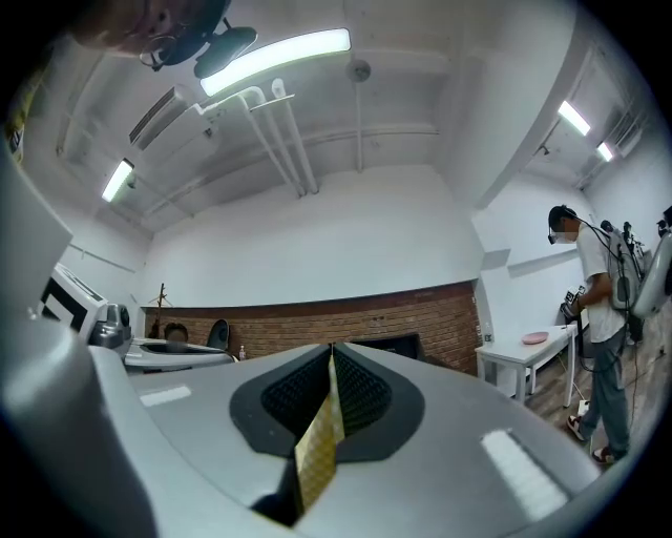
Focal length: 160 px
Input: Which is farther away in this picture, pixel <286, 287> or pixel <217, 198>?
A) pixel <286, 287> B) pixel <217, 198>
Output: B
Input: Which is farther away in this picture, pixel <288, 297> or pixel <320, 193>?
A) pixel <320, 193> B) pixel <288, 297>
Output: A
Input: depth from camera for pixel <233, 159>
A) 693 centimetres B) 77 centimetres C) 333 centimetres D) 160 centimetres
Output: D
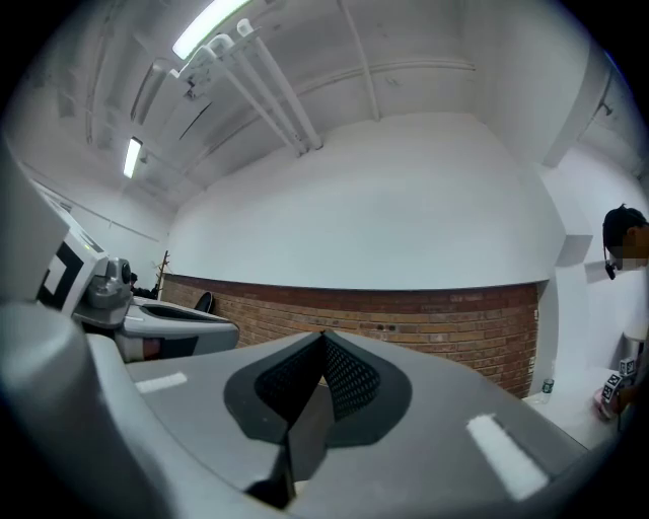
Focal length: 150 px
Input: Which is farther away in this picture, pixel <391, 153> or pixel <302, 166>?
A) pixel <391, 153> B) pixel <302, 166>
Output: B
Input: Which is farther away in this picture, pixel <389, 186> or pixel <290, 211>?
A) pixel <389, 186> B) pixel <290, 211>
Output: B
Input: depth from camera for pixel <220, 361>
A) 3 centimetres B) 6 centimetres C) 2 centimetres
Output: B
